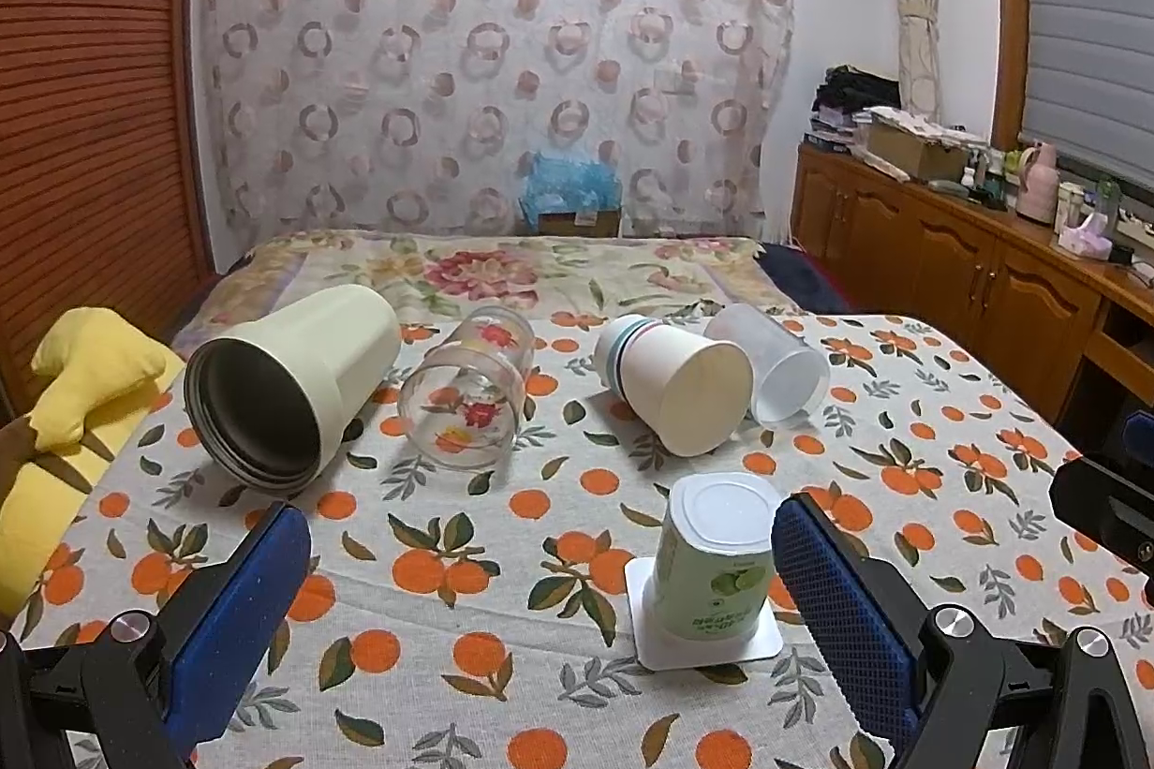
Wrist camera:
Is the white paper cup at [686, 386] too wide for the robot's fingers, which open to 100 mm?
a. Yes
b. No
b.
The white paper cup is fixed in place; which horizontal direction should the wooden sideboard at [988, 276] be shifted to reach it?
a. left
b. right
a.
The wooden sideboard at [988, 276] is the goal; which way does the white paper cup move relative to the camera: farther or closer?
a. farther
b. closer
a.
